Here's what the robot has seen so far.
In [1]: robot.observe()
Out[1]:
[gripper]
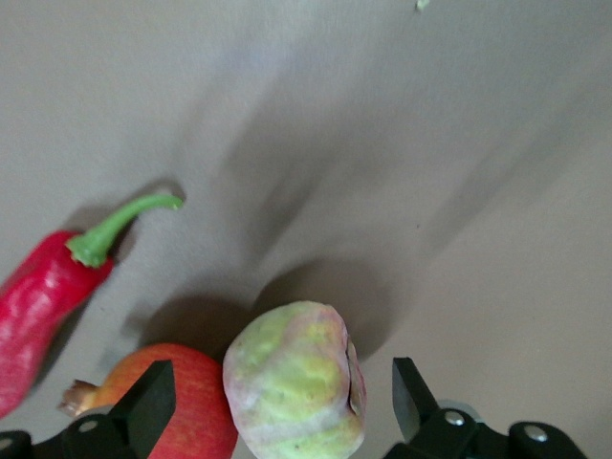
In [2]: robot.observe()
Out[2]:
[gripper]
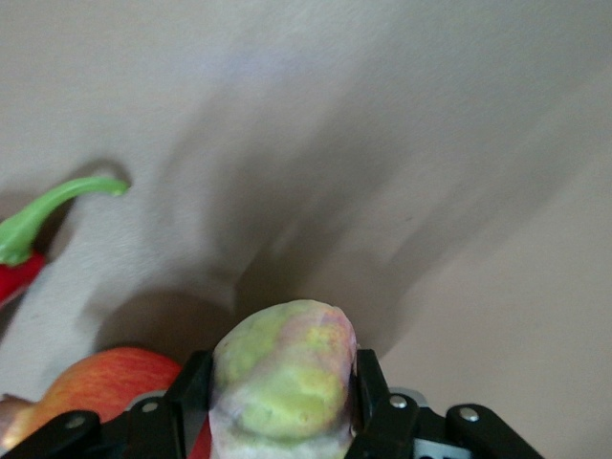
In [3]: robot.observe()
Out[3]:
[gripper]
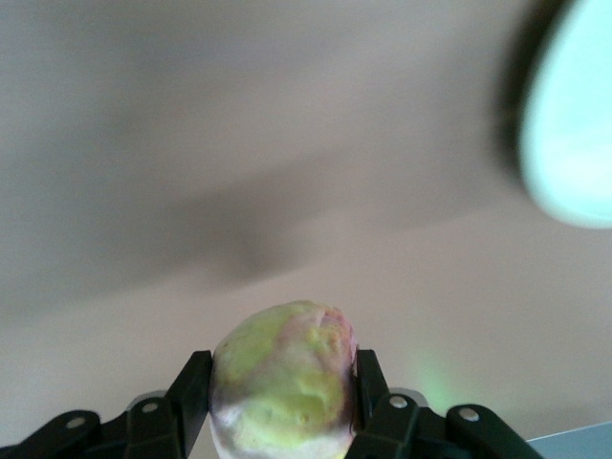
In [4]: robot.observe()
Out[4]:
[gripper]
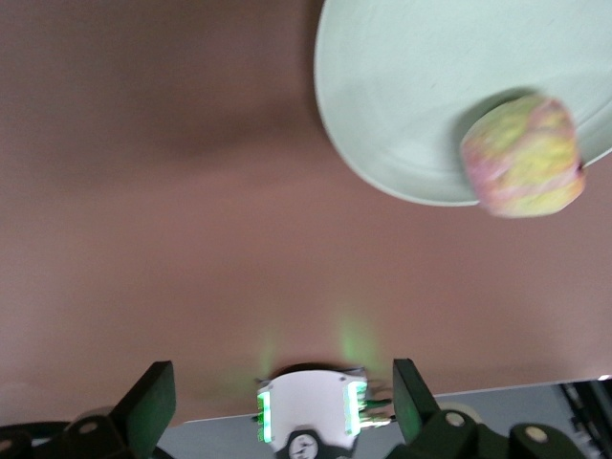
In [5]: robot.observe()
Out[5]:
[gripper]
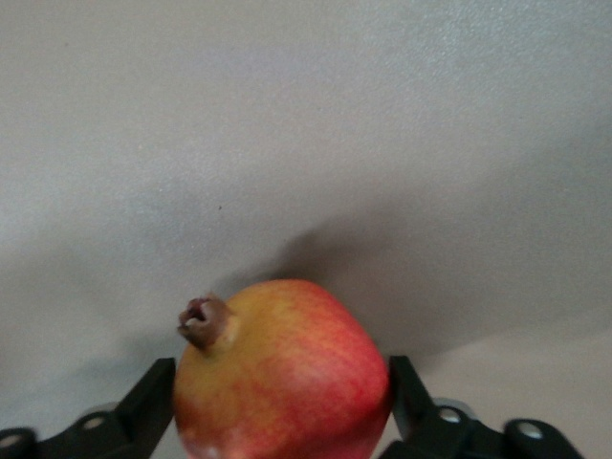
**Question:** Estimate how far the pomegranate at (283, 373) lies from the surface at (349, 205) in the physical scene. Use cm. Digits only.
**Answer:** 7.4

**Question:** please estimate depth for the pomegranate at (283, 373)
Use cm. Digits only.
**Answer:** 11.2

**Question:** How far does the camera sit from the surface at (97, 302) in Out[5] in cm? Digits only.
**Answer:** 18.7

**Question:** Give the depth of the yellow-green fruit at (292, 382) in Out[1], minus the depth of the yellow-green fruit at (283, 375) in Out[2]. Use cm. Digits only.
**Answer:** 2.9

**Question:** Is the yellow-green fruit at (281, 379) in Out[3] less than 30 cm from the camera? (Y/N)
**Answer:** Y.

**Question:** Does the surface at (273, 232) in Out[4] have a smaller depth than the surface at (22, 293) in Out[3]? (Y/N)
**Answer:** N.

